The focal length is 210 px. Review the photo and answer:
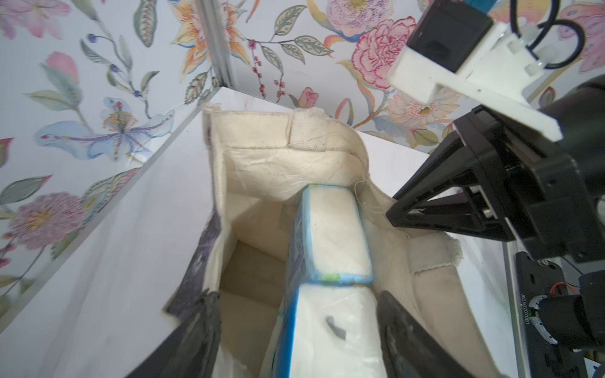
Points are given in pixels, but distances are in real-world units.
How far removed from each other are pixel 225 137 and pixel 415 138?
0.518m

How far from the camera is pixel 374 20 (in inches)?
15.59

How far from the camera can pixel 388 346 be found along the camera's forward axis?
3.35 inches

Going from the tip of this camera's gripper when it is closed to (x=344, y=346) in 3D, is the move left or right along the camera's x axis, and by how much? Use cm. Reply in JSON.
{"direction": "right", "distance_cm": 2.8}

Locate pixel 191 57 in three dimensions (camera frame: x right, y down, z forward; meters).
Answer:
(-0.259, -0.284, 0.509)

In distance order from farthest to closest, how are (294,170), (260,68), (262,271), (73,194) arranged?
(260,68), (73,194), (262,271), (294,170)

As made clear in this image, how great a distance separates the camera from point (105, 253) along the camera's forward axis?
0.355m

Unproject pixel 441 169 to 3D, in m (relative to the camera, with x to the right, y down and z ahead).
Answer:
(0.102, -0.010, 0.152)

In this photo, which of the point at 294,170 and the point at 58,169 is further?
the point at 58,169

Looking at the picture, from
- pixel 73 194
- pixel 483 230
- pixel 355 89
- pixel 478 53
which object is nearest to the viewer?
pixel 478 53

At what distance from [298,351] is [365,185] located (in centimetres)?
14.6

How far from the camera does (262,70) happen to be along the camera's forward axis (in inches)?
22.21

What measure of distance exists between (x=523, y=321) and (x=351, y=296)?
15.13 inches

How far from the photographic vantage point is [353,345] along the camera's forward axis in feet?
0.445

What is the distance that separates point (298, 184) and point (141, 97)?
0.419 m

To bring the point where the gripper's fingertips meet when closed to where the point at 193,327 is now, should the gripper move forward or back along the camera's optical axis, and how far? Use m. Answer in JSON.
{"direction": "back", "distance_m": 0.022}

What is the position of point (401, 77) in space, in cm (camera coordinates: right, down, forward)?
(6.2, -6.0, 12.8)

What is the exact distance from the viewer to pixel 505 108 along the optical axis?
113mm

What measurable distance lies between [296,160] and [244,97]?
437 mm

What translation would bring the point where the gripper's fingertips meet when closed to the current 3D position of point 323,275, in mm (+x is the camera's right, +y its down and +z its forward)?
(18, 15, 68)

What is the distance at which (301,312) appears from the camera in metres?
0.144

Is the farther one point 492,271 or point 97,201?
point 97,201

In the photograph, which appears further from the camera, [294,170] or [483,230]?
[294,170]

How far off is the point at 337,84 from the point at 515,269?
0.492 metres

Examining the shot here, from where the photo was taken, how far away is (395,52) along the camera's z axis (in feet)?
1.381

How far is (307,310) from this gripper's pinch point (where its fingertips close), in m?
0.059

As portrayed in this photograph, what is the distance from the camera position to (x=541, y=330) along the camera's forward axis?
12.59 inches
